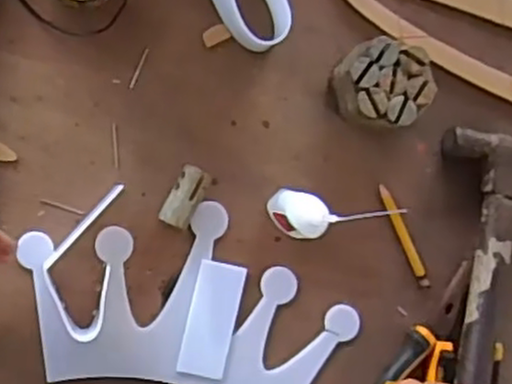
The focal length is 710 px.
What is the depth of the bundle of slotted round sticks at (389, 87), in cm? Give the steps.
Endpoints: (329, 85), (436, 85)
Actual span ≈ 9.1 cm
Apparent span = 436 - 329 = 107 px
Distance from the camera = focal length · actual span / apparent span = 710 · 9.1 / 107 = 60.4 cm
